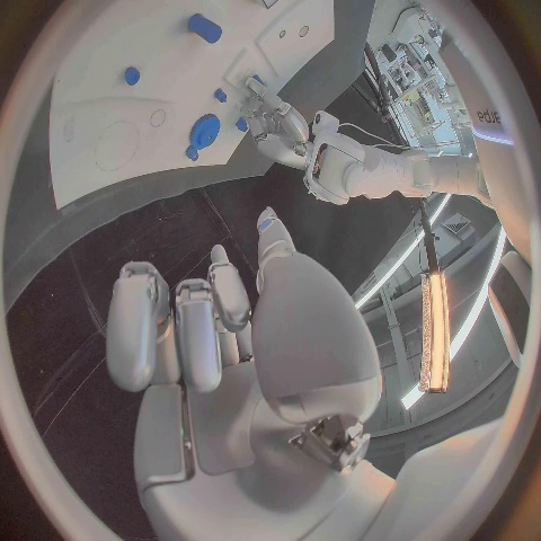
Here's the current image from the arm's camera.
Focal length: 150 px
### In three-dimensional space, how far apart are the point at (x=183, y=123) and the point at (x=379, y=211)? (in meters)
My estimate is 1.366 meters.

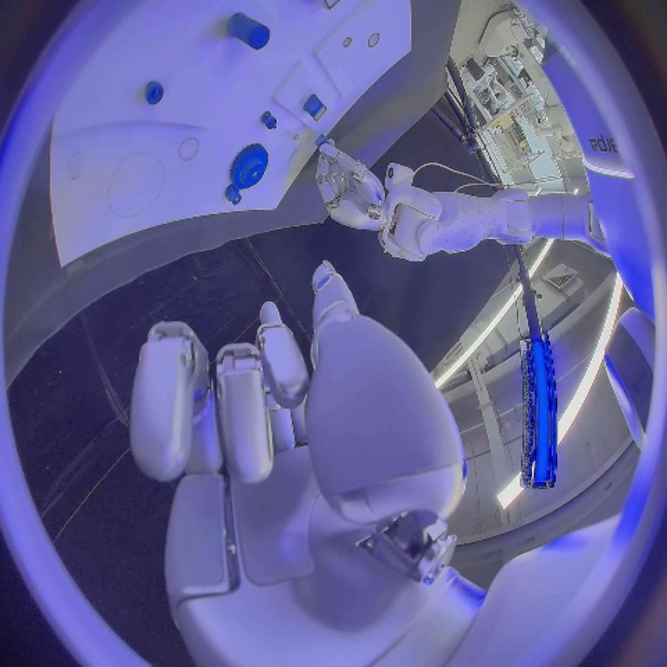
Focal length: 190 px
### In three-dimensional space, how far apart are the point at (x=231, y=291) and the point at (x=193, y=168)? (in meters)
My estimate is 0.666 meters.

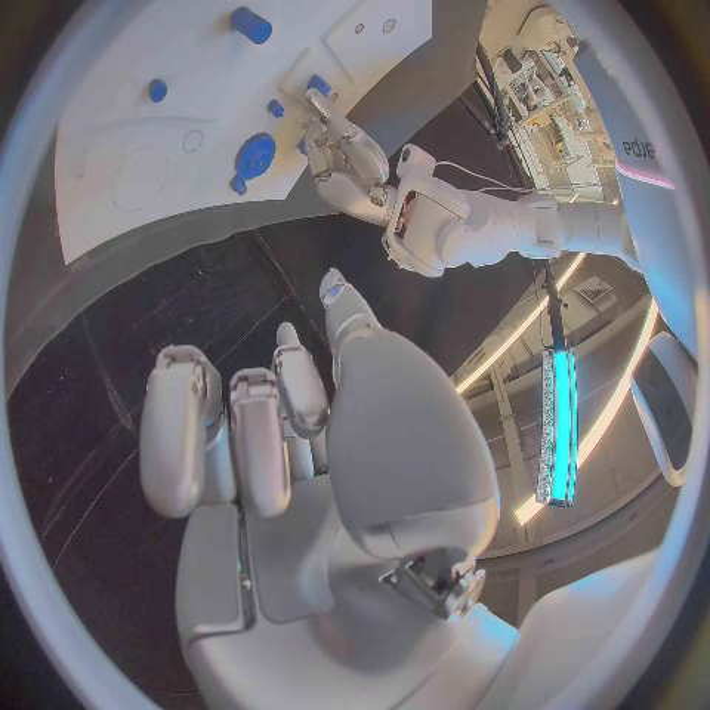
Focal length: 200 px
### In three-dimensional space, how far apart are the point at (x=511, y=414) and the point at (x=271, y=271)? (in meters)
My estimate is 2.758 meters.

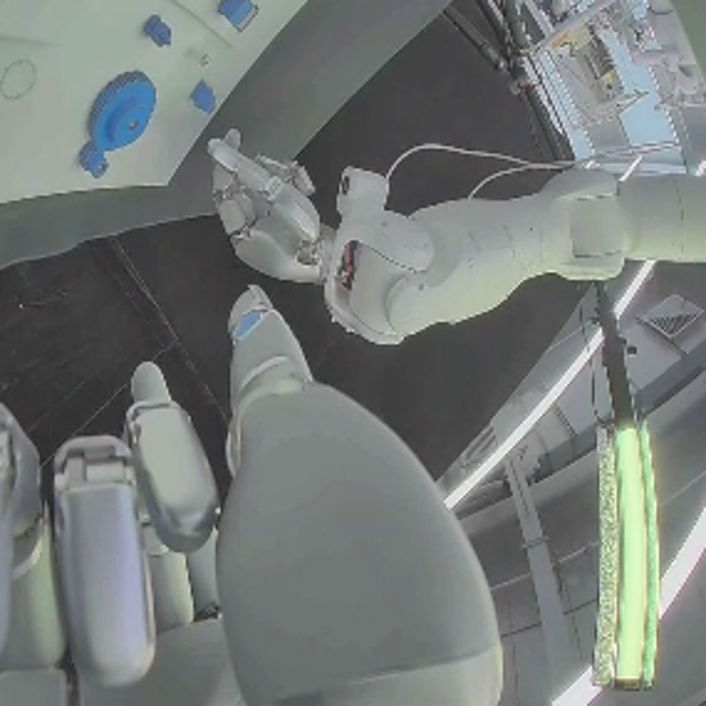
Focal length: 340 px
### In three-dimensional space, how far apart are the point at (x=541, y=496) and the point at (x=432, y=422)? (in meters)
My estimate is 2.253 meters.

